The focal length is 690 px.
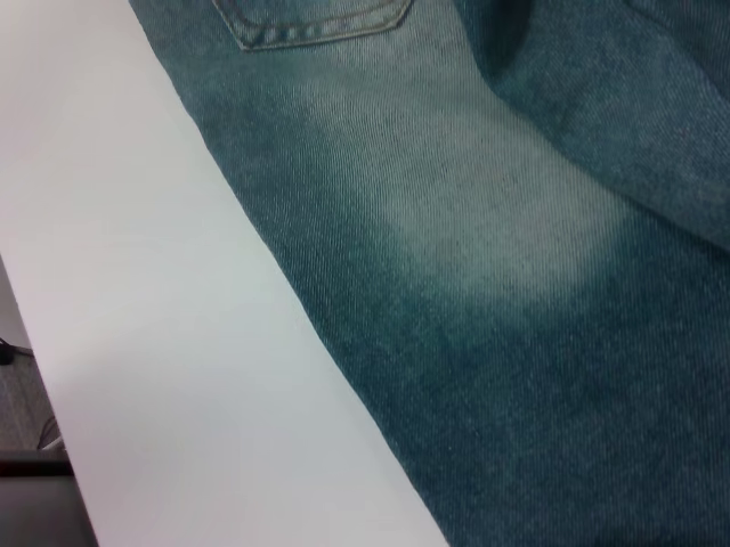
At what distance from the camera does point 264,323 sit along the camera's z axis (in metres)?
0.26

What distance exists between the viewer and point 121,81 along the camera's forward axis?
0.32 m

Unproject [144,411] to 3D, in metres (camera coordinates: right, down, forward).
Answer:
(-0.089, 0.053, 0.270)

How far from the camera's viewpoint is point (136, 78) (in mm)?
317

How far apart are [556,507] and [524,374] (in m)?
0.04

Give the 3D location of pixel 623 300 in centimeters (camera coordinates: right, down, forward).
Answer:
(7.6, 0.8, 21.2)

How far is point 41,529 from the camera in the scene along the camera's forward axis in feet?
1.83

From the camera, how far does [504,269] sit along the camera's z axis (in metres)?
0.23

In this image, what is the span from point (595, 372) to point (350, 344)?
82 mm

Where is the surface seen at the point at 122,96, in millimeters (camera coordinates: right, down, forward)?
(-114, -82, 317)

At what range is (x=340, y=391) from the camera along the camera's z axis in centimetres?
24.1

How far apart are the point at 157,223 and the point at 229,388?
8.0 centimetres

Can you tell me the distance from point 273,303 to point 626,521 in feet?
0.46

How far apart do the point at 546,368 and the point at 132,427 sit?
0.526ft

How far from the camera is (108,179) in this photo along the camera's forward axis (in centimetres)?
30.7

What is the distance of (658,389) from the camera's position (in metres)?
0.20

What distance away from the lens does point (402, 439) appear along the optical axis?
0.746ft

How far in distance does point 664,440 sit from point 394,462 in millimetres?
83
